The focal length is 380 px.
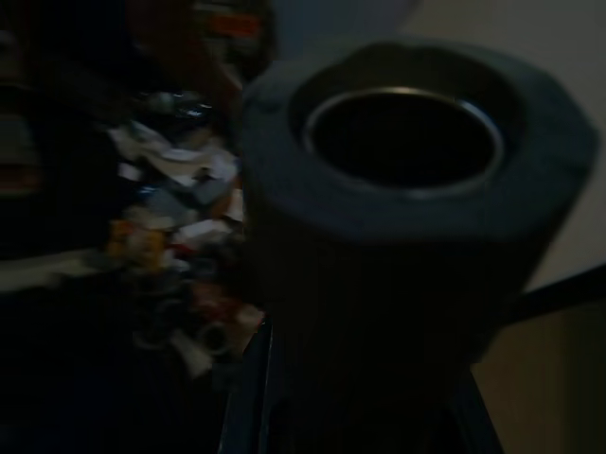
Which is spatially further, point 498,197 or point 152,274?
point 152,274

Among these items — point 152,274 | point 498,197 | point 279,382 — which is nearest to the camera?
point 498,197

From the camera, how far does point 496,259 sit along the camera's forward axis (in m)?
0.04

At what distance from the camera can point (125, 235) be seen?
27.61 inches

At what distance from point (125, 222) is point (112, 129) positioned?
0.748 feet

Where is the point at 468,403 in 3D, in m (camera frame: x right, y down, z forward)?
(0.029, 0.033, 0.067)

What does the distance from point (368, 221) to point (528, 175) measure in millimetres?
20

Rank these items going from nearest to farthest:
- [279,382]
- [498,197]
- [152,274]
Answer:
1. [498,197]
2. [279,382]
3. [152,274]

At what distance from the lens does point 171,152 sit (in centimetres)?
80.7

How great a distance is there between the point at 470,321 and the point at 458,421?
0.087ft

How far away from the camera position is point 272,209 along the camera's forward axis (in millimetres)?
43

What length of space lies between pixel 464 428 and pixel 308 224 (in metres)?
0.05

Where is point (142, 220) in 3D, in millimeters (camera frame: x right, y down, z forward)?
(-307, 1, 721)

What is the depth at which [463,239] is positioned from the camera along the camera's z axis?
1.60 inches

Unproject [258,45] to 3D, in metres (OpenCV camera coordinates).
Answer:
(-0.112, -0.430, 0.938)

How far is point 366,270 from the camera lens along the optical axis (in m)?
0.04

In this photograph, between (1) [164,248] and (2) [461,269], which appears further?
(1) [164,248]

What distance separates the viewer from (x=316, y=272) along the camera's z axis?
1.78 inches

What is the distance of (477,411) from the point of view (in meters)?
0.07

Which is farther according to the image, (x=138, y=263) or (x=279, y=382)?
(x=138, y=263)

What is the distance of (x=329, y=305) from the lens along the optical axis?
0.156 feet

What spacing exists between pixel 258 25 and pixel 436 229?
3.255ft
